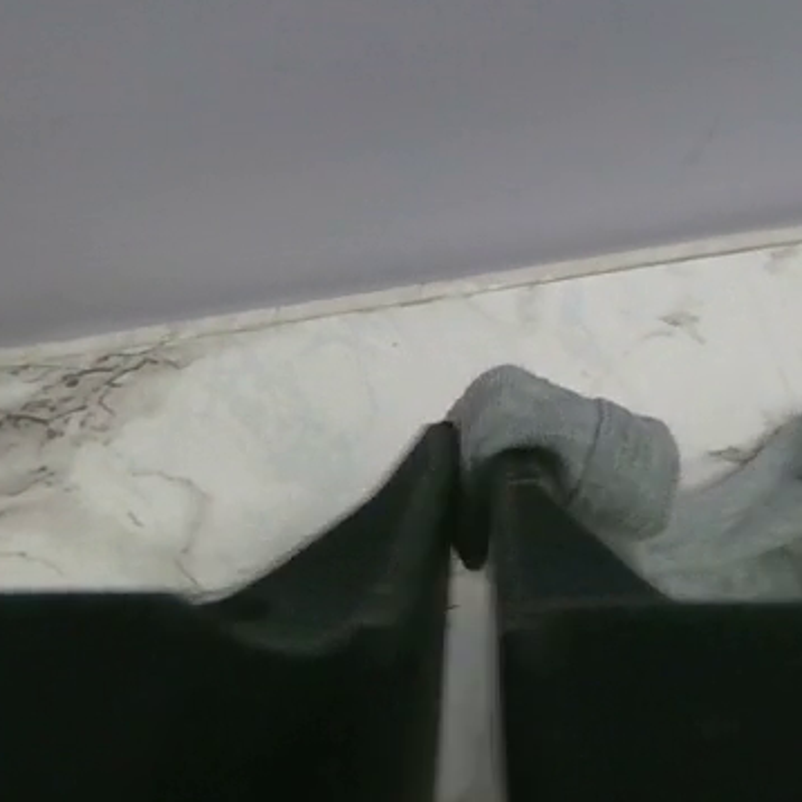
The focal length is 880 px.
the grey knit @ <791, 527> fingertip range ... 0.167 metres
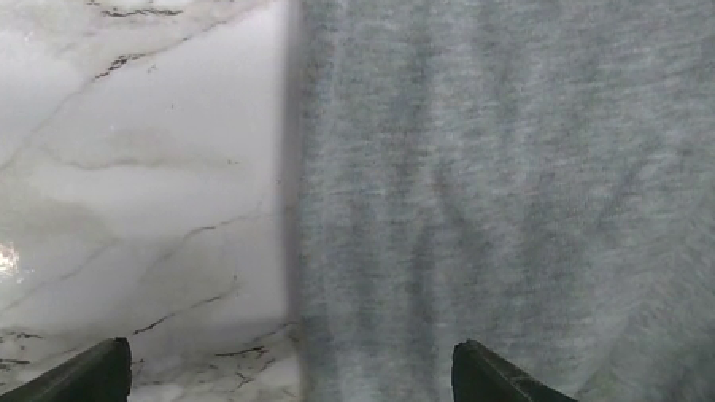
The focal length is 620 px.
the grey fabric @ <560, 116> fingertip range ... 0.108 metres
